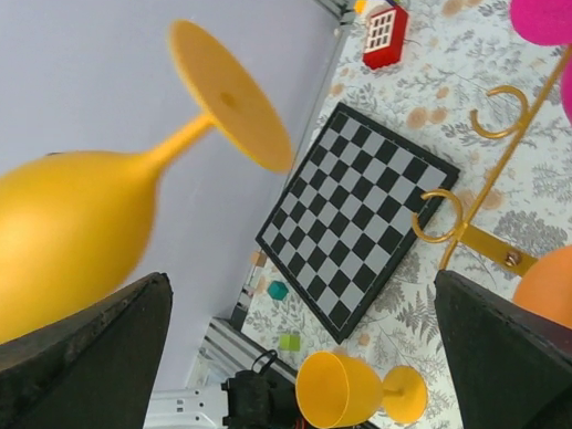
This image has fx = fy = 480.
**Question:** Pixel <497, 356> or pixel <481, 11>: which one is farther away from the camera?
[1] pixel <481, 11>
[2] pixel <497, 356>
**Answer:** 1

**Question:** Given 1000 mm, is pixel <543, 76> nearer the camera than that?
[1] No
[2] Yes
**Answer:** 2

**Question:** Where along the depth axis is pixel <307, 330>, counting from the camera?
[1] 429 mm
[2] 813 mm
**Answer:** 2

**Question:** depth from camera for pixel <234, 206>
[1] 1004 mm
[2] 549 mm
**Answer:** 1

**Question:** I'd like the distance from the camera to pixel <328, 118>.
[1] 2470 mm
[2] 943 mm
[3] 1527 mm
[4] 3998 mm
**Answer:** 2

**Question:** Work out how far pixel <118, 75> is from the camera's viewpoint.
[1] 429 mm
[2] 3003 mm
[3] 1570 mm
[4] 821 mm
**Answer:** 4

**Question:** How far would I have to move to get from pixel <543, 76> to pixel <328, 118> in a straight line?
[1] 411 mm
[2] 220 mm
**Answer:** 1

